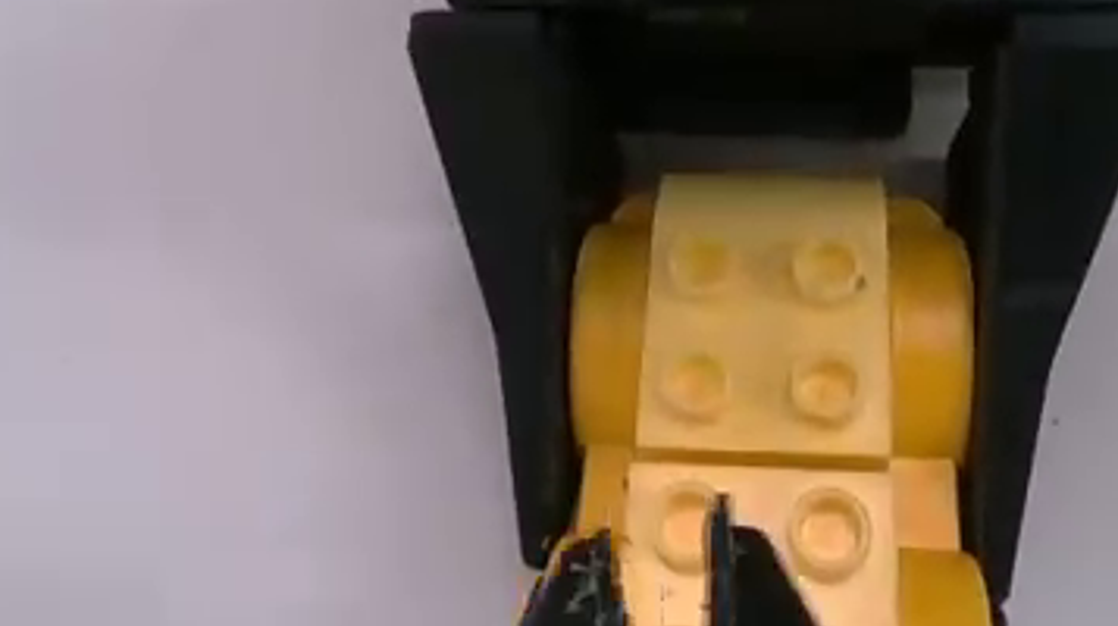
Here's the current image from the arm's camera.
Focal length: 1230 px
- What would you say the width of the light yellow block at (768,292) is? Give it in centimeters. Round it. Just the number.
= 3
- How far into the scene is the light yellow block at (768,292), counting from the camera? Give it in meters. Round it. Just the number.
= 0.16
